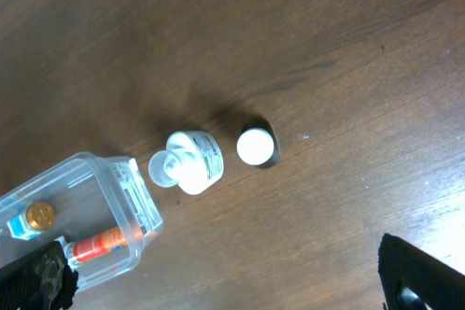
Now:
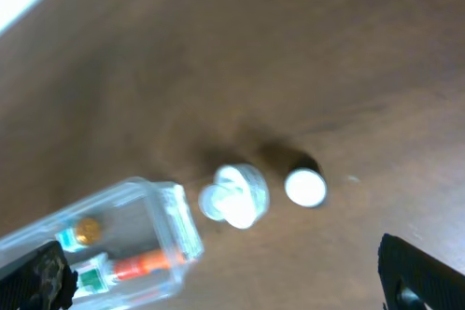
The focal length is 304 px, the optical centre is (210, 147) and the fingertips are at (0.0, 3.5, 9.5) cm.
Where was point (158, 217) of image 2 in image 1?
[111, 193]
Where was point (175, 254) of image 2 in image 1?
[131, 229]
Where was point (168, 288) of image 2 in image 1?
[127, 264]
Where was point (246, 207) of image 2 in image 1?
[199, 173]
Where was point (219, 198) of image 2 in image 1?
[170, 165]
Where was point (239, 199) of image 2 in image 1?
[191, 165]
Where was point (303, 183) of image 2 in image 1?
[254, 143]
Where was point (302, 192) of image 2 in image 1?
[253, 152]
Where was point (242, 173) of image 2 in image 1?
[192, 138]
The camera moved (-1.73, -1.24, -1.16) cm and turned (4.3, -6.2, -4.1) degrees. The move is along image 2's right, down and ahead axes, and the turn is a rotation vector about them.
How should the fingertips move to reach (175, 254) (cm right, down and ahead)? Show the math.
In image 1: (131, 229)
Lens distortion: small
With the camera's turn undone = (131, 229) rotated by (-4.3, 6.2, 4.1) degrees = (157, 247)
Shift in x = 157 - 175 = -18 px
Pixels from centre = 157 - 210 = -53 px
Depth = (focal length × move right - pixels from centre × move ahead) / shift = (304 × (-1.73) - (-53) × (-1.16)) / (-18) = (-525.92 - 61.48) / (-18) = -587.4 / (-18) = 32.6 cm
Right of the camera = (x - centre x) × depth / focal length = (175 - 210) × 32.6 / 304 = -3.8 cm
Down from the camera = (y - centre y) × depth / focal length = (254 - 147) × 32.6 / 304 = 11.5 cm
Offset = (right, down, depth) - fingertips = (-3.8, 11.5, 32.6) - (0.0, 3.5, 9.5) = (-3.8, 8.0, 23.1) cm
If I closed now, would that point be between the fingertips? no
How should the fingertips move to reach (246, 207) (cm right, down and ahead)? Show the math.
In image 1: (199, 173)
Lens distortion: small
With the camera's turn undone = (199, 173) rotated by (-4.3, 6.2, 4.1) degrees = (229, 197)
Shift in x = 229 - 246 = -17 px
Pixels from centre = 229 - 210 = 19 px
Depth = (focal length × move right - pixels from centre × move ahead) / shift = (304 × (-1.73) - 19 × (-1.16)) / (-17) = (-525.92 - (-22.04)) / (-17) = -503.88 / (-17) = 29.6 cm
Right of the camera = (x - centre x) × depth / focal length = (246 - 210) × 29.6 / 304 = 3.5 cm
Down from the camera = (y - centre y) × depth / focal length = (207 - 147) × 29.6 / 304 = 5.8 cm
Offset = (right, down, depth) - fingertips = (3.5, 5.8, 29.6) - (0.0, 3.5, 9.5) = (3.5, 2.3, 20.1) cm
If I closed now, would that point be between the fingertips? no
